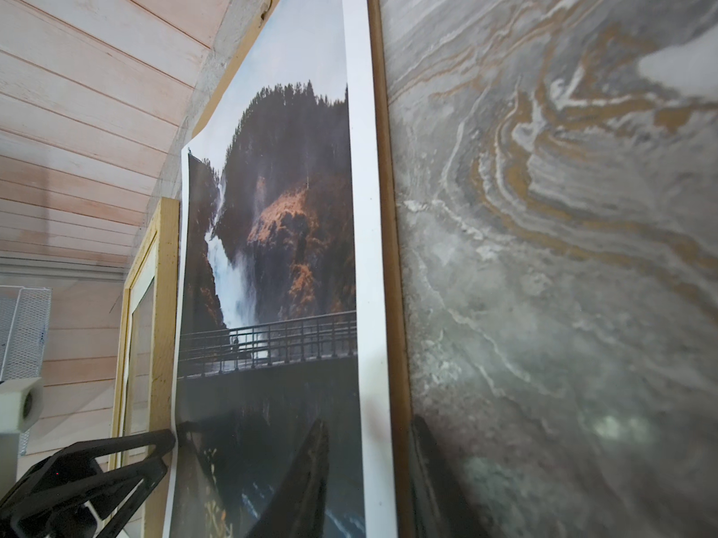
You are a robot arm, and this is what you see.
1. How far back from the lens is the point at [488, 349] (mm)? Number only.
84
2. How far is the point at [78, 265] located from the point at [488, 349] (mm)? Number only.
1072
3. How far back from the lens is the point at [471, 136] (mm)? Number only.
94
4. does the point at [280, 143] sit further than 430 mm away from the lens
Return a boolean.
false
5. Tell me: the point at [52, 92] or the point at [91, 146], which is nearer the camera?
point at [52, 92]
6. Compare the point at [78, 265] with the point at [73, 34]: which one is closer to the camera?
point at [73, 34]
